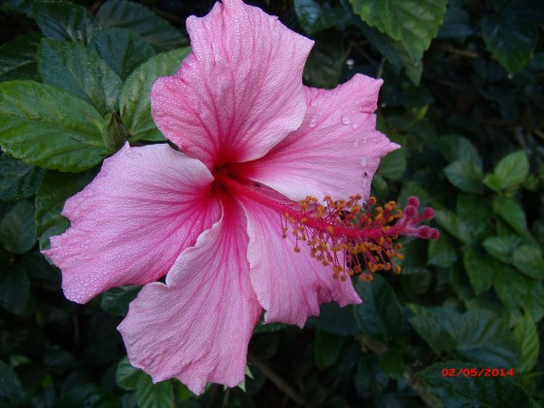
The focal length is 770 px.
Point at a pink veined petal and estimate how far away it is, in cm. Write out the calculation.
Position in the image: (197, 312)
Edge pixels: (166, 378), (242, 211)
Apparent size = sqrt((242 - 166)^2 + (378 - 211)^2) = 183 px
Actual size: about 6.0 cm
Depth = focal length * actual size / apparent size = 770 * 6.0 / 183 = 25.2 cm
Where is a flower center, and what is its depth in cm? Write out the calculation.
Position in the image: (344, 227)
Edge pixels: (216, 179), (437, 237)
Apparent size = sqrt((437 - 216)^2 + (237 - 179)^2) = 228 px
Actual size: about 7.7 cm
Depth = focal length * actual size / apparent size = 770 * 7.7 / 228 = 26.0 cm
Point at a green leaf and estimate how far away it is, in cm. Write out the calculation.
Position in the image: (468, 335)
Edge pixels: (411, 318), (518, 351)
Apparent size = sqrt((518 - 411)^2 + (351 - 318)^2) = 112 px
Actual size: about 5.0 cm
Depth = focal length * actual size / apparent size = 770 * 5.0 / 112 = 34.4 cm
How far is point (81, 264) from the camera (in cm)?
23.2
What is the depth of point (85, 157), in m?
0.26
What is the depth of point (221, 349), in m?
0.25
